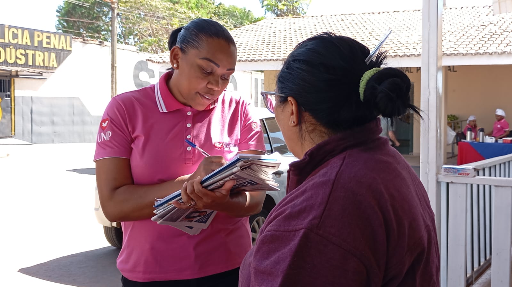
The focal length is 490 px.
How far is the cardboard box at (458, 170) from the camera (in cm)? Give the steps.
Edge pixels: (441, 170), (475, 172)
True size: about 25.8 cm
Size in pixels = sqrt((475 - 441)^2 + (172 - 170)^2) = 34 px
Depth = focal length * true size / size in pixels = 490 * 25.8 / 34 = 371.8 cm
